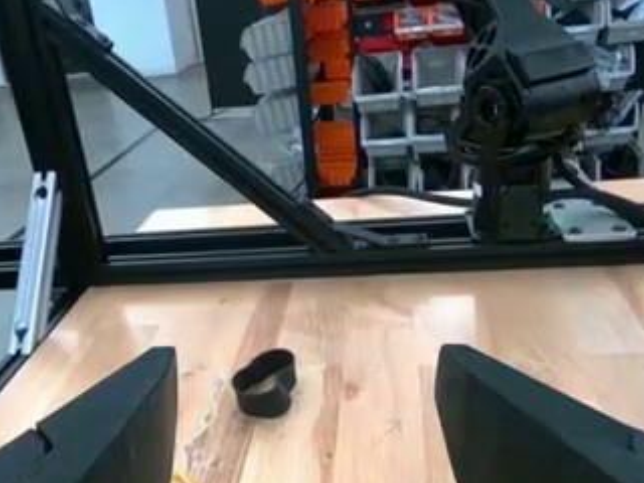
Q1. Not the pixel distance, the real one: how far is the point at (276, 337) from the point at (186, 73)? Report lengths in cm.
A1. roughly 484.9 centimeters

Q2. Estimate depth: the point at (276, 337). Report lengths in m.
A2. Around 0.461 meters.

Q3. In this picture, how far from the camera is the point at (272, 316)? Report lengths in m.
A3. Maybe 0.487 meters.

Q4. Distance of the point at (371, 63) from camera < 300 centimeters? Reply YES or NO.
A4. YES.

